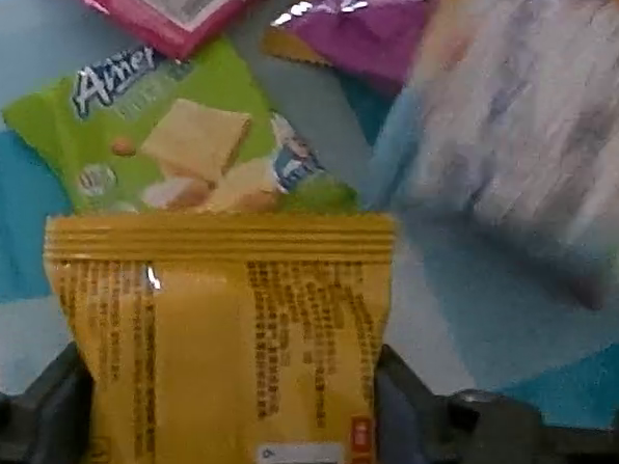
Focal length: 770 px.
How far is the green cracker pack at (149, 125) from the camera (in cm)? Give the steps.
Physical size ≈ 7.7 cm
Edges: (7, 126), (289, 125)
Size in the image = sqrt((289 - 7)^2 + (126 - 125)^2) = 282 px
Depth = focal length * physical size / size in the image = 770 * 7.7 / 282 = 21.0 cm
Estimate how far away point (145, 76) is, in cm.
21.1
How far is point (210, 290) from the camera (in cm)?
13.5
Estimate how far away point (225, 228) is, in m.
0.14
